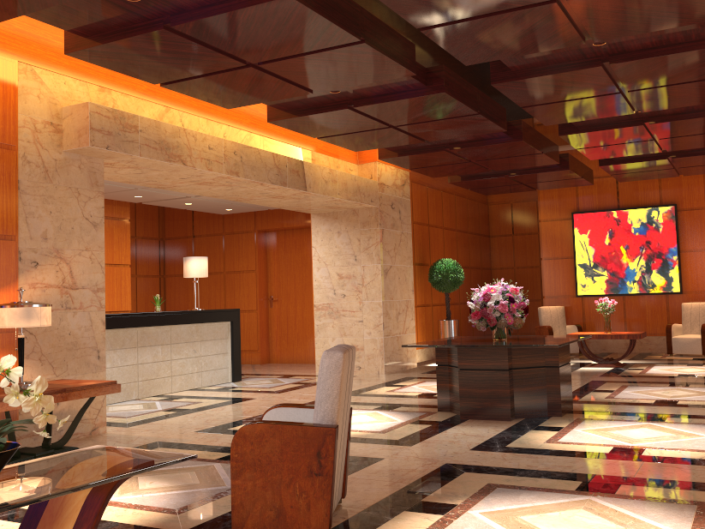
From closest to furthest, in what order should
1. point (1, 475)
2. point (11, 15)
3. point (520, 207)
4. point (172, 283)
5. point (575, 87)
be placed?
point (1, 475), point (11, 15), point (575, 87), point (172, 283), point (520, 207)

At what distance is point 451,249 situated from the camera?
1627 cm

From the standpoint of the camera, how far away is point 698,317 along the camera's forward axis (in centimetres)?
1395

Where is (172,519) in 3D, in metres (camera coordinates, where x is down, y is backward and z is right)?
(1.46, -4.39, -1.03)

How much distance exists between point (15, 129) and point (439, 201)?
1032 cm

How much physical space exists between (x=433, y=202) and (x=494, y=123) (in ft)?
21.2

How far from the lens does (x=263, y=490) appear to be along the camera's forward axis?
3984mm

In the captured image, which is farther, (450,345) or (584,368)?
(584,368)

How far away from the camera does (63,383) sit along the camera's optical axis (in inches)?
252

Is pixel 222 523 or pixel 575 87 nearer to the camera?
pixel 222 523

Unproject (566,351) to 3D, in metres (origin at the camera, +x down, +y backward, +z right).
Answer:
(0.90, -7.91, 2.22)

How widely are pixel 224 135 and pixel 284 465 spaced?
20.5ft

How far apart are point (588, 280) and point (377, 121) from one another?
8.22 meters

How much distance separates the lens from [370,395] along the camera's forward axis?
9.73 meters

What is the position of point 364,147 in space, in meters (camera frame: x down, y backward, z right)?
(-1.59, -10.29, 0.16)

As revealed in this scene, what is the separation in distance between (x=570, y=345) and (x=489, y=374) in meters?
7.81

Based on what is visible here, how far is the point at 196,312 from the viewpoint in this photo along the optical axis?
11176 millimetres

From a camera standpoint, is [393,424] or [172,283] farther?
[172,283]

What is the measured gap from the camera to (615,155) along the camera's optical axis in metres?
11.5

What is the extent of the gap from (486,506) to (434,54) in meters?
6.15

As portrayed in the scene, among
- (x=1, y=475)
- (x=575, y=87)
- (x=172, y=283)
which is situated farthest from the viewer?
(x=172, y=283)

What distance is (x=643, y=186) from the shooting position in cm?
1500

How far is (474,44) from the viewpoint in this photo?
6185 millimetres
